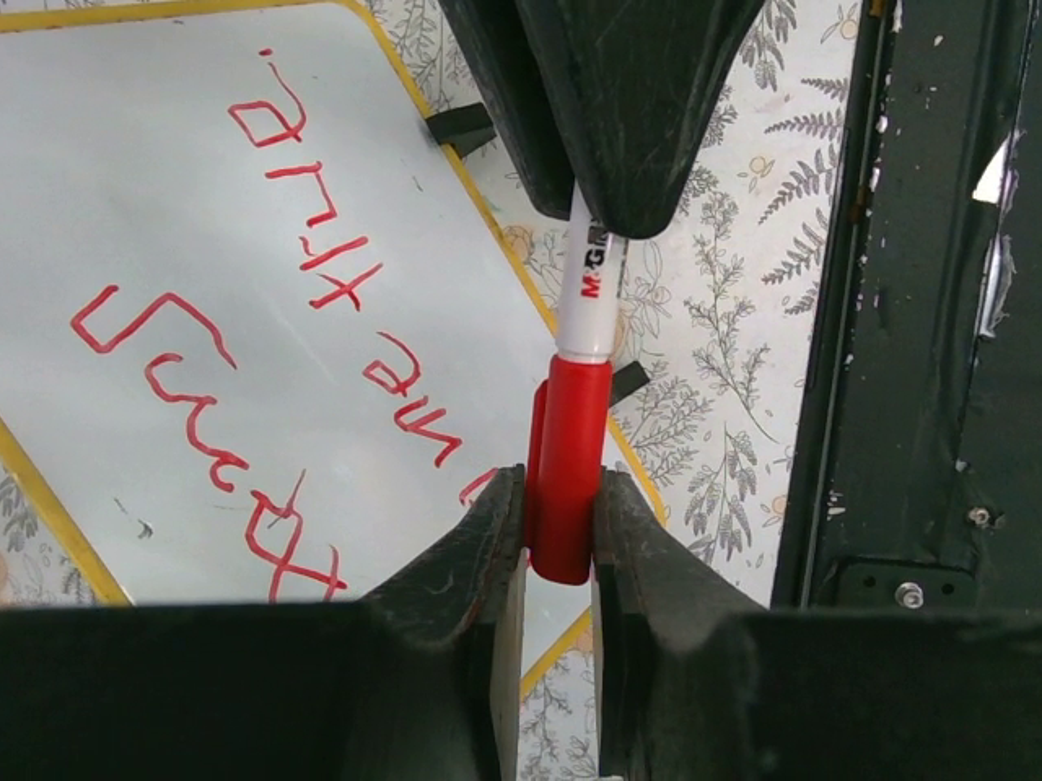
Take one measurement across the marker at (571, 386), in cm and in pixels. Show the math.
Real size ≈ 1.1 cm
Opposite edges: (543, 383), (609, 390)
Size in pixels = √((609 − 543)² + (390 − 383)²) = 66 px
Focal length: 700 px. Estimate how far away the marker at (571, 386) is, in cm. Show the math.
Distance from the camera = focal length × real size ÷ size in pixels = 700 × 1.1 ÷ 66 = 11.7 cm
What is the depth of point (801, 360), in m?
0.357
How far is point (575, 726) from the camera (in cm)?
40.5
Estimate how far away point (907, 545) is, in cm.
36.6
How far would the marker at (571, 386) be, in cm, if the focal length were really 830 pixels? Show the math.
Distance from the camera = focal length × real size ÷ size in pixels = 830 × 1.1 ÷ 66 = 13.8 cm
